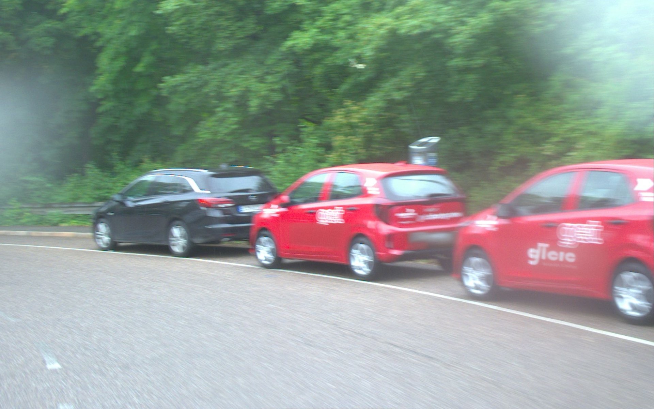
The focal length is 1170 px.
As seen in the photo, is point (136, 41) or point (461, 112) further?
point (136, 41)

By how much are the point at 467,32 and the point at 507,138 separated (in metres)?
2.37

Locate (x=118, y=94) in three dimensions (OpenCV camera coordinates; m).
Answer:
(-5.71, -2.91, 32.31)

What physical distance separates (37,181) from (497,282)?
2235 cm

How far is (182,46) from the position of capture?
2992cm

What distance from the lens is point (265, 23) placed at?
966 inches

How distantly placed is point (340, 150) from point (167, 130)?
8.58 metres

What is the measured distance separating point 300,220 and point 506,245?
15.3 feet

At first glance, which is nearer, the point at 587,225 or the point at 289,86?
the point at 587,225

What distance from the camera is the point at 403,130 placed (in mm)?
22769

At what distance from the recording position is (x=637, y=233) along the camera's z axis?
413 inches

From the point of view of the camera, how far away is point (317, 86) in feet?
87.3

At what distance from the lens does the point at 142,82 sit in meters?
30.1

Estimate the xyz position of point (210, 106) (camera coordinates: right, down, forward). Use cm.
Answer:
(-301, -246, 3065)

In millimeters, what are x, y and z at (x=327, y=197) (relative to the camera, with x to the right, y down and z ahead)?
(42, -34, 15855)

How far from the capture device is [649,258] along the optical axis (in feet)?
33.9

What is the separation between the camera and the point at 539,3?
60.0 feet

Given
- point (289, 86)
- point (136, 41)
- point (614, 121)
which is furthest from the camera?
point (136, 41)

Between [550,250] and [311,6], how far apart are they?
1335 centimetres

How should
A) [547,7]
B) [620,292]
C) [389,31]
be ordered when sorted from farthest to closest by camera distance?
[389,31], [547,7], [620,292]

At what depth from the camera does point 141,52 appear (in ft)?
102

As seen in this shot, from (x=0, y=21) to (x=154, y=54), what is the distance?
508 centimetres

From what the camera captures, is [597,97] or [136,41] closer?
[597,97]
